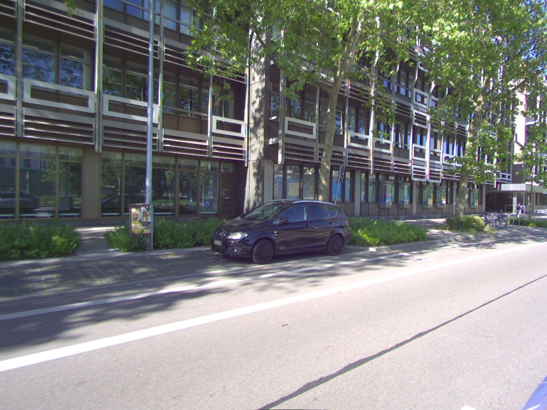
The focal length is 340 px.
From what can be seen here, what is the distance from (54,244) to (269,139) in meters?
11.4

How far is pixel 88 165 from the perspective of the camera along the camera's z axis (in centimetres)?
1509

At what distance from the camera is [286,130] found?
17004 millimetres

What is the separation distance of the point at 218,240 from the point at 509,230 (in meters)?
18.9

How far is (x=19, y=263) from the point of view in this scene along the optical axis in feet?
24.0

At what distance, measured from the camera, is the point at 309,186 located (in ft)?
64.9

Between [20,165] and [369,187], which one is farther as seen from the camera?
[369,187]

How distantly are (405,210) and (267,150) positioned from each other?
13801mm

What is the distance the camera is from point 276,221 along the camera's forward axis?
877 cm

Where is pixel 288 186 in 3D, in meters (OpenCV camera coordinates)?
(0.85, -1.00, 18.81)

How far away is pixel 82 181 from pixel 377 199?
59.2ft

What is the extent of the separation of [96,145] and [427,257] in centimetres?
1294

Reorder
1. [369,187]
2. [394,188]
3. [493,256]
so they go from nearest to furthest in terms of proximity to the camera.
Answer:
[493,256] → [369,187] → [394,188]

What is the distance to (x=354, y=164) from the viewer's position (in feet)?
67.0

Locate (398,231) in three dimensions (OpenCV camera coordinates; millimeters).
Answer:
(4946, 1024, 13226)

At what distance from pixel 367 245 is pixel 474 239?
274 inches

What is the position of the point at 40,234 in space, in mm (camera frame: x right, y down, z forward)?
(-5441, 663, 8249)

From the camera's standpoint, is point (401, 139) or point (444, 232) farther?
point (401, 139)

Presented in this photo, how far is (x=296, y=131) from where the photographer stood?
685 inches

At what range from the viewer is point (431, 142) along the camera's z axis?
2837 cm

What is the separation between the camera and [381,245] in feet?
39.3

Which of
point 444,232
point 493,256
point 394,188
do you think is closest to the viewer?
point 493,256
